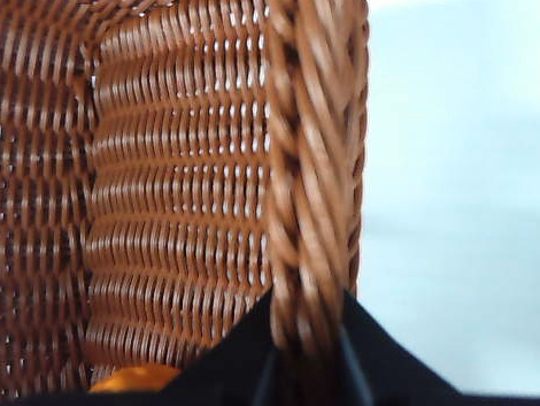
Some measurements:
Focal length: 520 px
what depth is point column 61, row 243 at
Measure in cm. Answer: 26.4 centimeters
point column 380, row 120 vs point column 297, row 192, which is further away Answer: point column 380, row 120
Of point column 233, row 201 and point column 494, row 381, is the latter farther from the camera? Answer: yes
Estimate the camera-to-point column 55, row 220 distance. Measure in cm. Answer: 26.2 centimeters
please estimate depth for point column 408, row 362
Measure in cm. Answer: 8.9 centimeters
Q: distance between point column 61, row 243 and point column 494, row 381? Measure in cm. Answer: 22.0 centimeters
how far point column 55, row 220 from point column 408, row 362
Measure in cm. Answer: 21.6 centimeters
